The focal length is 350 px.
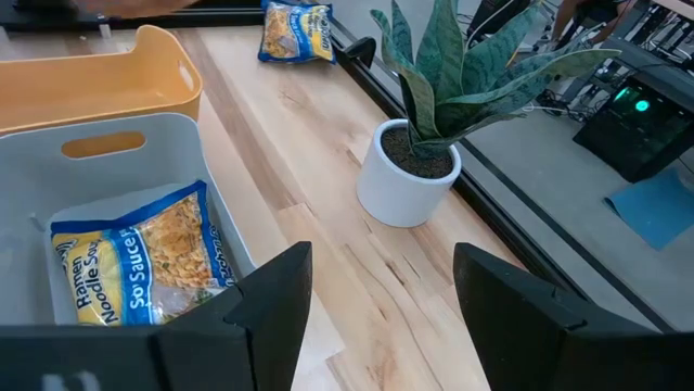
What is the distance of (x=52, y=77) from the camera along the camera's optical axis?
0.364m

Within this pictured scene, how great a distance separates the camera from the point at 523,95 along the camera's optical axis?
0.256 meters

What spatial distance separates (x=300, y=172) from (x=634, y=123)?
231.1 cm

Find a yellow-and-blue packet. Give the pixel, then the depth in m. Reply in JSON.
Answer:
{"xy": [142, 266], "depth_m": 0.249}

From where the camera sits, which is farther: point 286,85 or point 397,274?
point 286,85

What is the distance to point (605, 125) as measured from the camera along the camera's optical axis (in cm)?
208.9

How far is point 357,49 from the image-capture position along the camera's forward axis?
0.599 metres

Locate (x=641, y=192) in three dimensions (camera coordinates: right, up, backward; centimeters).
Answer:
(172.1, 3.0, -203.0)

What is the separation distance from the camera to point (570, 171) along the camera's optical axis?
2043 millimetres

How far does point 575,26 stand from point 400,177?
2.912m

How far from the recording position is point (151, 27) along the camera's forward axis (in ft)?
1.266

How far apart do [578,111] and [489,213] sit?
2639 mm

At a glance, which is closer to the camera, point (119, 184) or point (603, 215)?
point (119, 184)

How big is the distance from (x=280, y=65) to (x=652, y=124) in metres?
2.220

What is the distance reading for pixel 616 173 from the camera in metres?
2.137

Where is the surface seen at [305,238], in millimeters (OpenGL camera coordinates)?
(-44, -41, -354)

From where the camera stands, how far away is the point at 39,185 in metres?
0.278

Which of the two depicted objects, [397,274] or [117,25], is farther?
[117,25]
